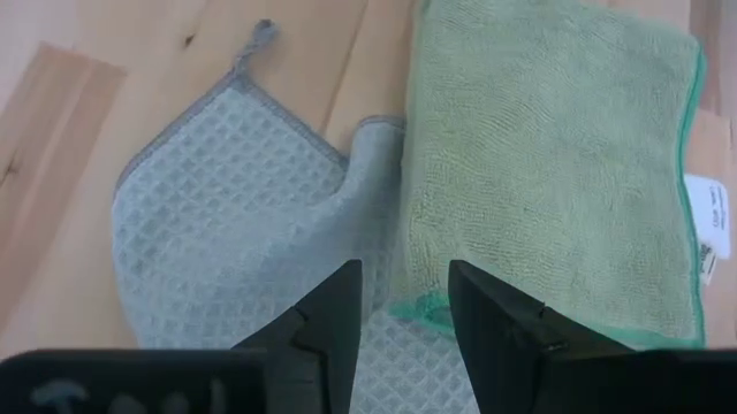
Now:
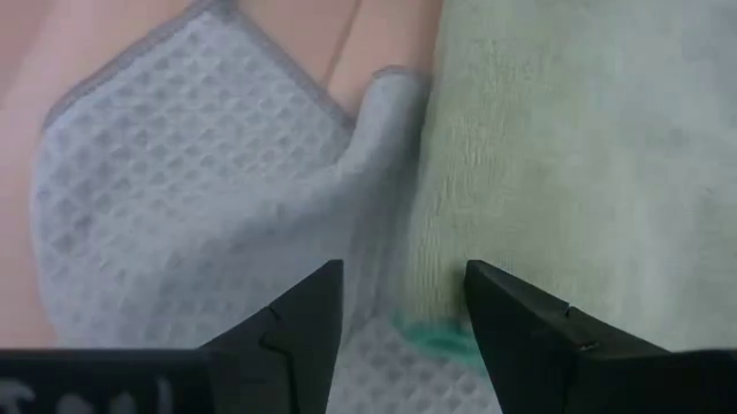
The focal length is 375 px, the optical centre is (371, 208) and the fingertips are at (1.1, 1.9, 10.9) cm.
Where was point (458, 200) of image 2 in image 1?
[435, 207]
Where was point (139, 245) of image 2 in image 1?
[193, 265]
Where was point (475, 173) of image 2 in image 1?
[447, 187]
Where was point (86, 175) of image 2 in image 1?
[150, 216]
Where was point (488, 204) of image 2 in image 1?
[458, 210]
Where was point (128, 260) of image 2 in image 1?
[186, 276]
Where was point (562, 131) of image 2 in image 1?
[510, 154]
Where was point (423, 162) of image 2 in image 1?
[404, 183]
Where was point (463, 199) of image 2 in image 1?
[439, 207]
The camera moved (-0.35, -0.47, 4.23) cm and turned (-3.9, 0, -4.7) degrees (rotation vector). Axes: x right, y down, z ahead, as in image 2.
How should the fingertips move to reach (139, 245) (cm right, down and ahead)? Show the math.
Same point in image 1: (193, 265)
Lens distortion: small
Corrected for the turn = (193, 265) rotated by (3.9, 0, 4.7) degrees = (191, 225)
Disparity in x = 191 − 139 = 52 px
Pixels from centre = 191 − 371 = -180 px
Depth = (focal length × move right − pixels from centre × move ahead) ÷ disparity = (375 × (-0.35) − (-180) × 4.23) ÷ 52 = (-131.25 − (-761.4)) ÷ 52 = 630.15 ÷ 52 = 12.1 cm
Right of the camera = (x − centre x) × depth ÷ focal length = (139 − 371) × 12.1 ÷ 375 = -7.5 cm
Down from the camera = (y − centre y) × depth ÷ focal length = (245 − 208) × 12.1 ÷ 375 = 1.2 cm
Offset = (right, down, depth) − fingertips = (-7.5, 1.2, 12.1) − (1.1, 1.9, 10.9) = (-8.6, -0.7, 1.2) cm
If I closed now, would that point be between the fingertips? no
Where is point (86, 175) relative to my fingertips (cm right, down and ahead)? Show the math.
Same point in image 1: (150, 216)
Lens distortion: small
Corrected for the turn = (150, 216) rotated by (3.9, 0, 4.7) degrees = (151, 172)
Disparity in x = 151 − 86 = 65 px
Pixels from centre = 151 − 371 = -220 px
Depth = (focal length × move right − pixels from centre × move ahead) ÷ disparity = (375 × (-0.35) − (-220) × 4.23) ÷ 65 = (-131.25 − (-930.6)) ÷ 65 = 799.35 ÷ 65 = 12.3 cm
Right of the camera ≈ -9.5 cm
Down from the camera ≈ -1.1 cm
Offset = (right, down, depth) − fingertips = (-9.5, -1.1, 12.3) − (1.1, 1.9, 10.9) = (-10.6, -3.0, 1.4) cm
If I closed now, would that point be between the fingertips? no
